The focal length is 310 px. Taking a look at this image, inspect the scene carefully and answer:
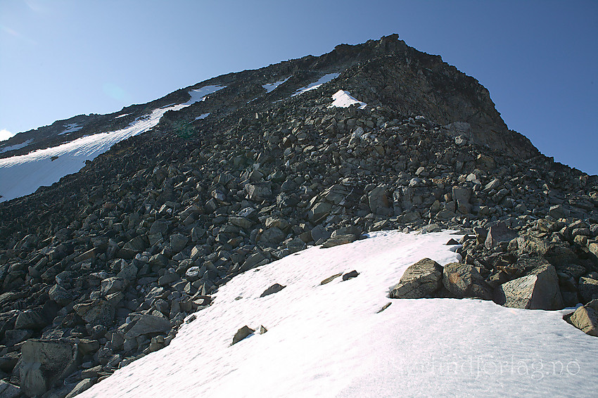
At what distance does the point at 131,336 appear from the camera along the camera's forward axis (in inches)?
309

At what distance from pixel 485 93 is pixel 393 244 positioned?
86.5 ft

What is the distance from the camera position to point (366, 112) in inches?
629

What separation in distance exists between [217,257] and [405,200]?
7111 millimetres

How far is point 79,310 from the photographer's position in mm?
8984

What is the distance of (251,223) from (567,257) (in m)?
9.69

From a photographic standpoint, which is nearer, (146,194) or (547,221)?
(547,221)

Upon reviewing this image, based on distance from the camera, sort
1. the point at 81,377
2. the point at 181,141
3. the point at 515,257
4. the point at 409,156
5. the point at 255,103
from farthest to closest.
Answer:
1. the point at 255,103
2. the point at 181,141
3. the point at 409,156
4. the point at 81,377
5. the point at 515,257

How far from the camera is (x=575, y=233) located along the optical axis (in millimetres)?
5094

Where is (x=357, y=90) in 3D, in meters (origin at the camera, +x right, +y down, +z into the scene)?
(4.03, -7.54, 21.36)

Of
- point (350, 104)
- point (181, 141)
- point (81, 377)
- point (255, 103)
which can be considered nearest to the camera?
point (81, 377)

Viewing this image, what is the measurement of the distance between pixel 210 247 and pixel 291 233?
3045 mm

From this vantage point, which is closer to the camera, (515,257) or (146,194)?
(515,257)

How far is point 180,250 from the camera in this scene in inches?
457

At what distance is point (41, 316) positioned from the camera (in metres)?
9.14

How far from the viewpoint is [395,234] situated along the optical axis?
32.2 feet

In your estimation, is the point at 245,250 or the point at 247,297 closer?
the point at 247,297

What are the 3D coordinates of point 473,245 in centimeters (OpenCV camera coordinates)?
(370, 98, 654)

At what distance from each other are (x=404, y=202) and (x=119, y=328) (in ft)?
32.2

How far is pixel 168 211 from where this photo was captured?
44.7 feet

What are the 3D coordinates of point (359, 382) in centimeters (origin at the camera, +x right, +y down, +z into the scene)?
(64, 195, 326)

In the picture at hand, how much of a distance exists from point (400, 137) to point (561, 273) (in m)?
10.2

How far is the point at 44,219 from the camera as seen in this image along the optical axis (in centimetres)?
1545
